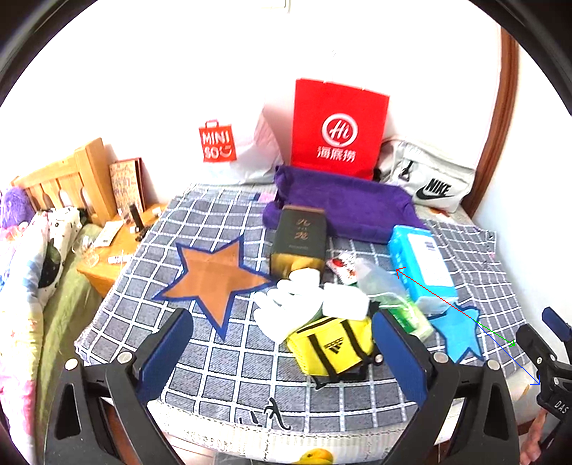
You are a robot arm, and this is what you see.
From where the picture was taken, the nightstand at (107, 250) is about 57.5 centimeters away.
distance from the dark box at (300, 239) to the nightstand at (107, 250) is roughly 67.5 centimeters
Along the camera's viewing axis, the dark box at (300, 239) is 32.0 centimeters out.
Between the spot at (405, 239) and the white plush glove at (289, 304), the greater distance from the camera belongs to the spot at (405, 239).
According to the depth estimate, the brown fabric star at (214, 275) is 33.8 centimeters from the camera.
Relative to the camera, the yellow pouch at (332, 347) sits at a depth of 24.8 centimeters.
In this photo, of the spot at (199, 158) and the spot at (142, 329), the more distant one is the spot at (199, 158).
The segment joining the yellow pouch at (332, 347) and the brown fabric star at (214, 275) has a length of 20.8 centimeters.
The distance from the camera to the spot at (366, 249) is 40.3 centimeters.
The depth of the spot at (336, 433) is 18.4 centimeters.
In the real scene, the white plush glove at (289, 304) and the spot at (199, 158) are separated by 40.0 centimeters, point to point.
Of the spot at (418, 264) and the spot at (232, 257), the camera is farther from the spot at (232, 257).
